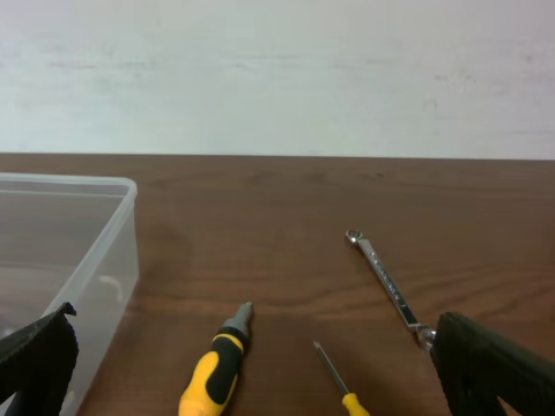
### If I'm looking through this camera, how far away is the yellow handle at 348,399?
0.246m

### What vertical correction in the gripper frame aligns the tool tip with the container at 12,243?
down by 0.110m

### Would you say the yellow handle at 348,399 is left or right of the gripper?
right

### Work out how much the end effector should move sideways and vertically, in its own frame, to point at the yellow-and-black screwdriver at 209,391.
left by 0.026m and down by 0.128m

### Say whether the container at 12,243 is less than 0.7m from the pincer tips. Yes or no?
yes

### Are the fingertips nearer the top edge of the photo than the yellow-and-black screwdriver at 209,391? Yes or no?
yes

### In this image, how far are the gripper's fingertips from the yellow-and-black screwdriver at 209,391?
0.159m

